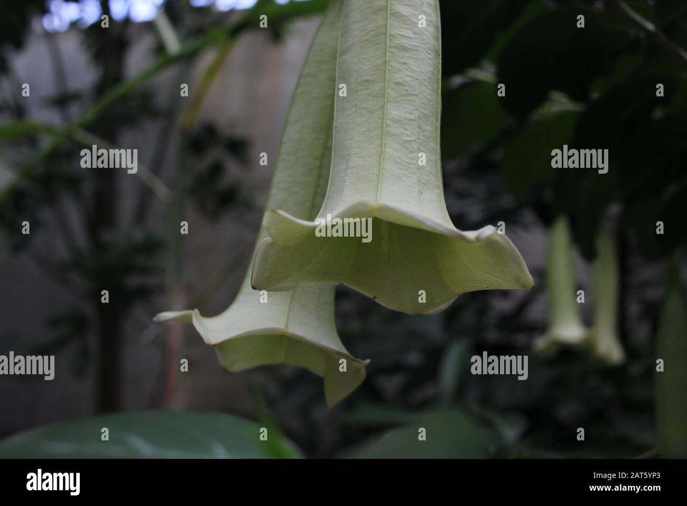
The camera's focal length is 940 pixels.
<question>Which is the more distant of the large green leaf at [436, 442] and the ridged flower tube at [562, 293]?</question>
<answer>the ridged flower tube</answer>
